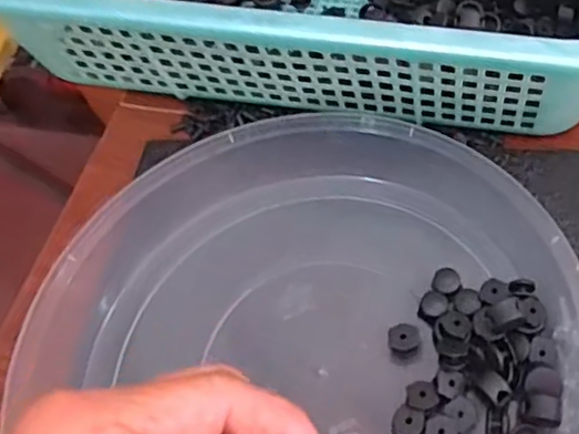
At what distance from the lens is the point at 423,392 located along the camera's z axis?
0.296m

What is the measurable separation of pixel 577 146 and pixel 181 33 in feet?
0.718

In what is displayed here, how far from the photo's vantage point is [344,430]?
306mm

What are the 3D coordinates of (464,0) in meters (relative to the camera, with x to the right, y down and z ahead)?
(0.104, -0.130, 0.396)

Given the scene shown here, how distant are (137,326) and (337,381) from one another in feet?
0.321

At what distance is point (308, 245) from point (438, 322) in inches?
3.12

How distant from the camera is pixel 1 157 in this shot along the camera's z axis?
111.5 centimetres

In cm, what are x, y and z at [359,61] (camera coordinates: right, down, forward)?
(3.5, -7.7, 33.6)

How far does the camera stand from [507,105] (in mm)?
338

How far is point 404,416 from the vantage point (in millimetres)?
294

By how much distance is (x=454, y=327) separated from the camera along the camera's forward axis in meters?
0.307

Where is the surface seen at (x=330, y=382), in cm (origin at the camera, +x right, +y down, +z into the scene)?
(2.0, 7.3, 31.7)

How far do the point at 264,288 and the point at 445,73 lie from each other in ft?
0.445

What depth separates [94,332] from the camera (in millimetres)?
341

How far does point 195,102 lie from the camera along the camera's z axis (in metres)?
0.421

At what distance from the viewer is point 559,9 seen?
0.391 meters

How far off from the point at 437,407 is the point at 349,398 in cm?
4.1
